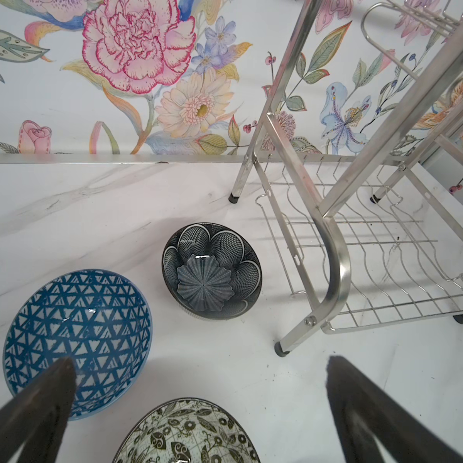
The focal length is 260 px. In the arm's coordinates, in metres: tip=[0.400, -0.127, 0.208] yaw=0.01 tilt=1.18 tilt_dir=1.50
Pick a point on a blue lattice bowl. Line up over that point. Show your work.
Blue lattice bowl: at (77, 340)
Going straight down, the gripper lands at: (162, 423)
Offset right in the image ≈ -0.088 m
Offset up in the image ≈ 0.066 m
Image right, in the arm's axes = (cos(yaw), sin(yaw)) = (cos(0.01), sin(0.01)) = (1.000, 0.010)
Image up, in the arm's axes = (-sin(yaw), cos(yaw)) = (-0.010, 1.000)
Move = offset right * image right + offset up * image up = -0.088 * (1.000, 0.010) + 0.066 * (-0.010, 1.000) = (-0.089, 0.065) m
New position = tip + move = (0.400, -0.127) + (-0.089, 0.065) = (0.311, -0.062) m
Length of the move = sqrt((-0.089)^2 + 0.065^2) = 0.110 m
Lined up before moving (within 0.02 m)? 0.110 >= 0.02, so no
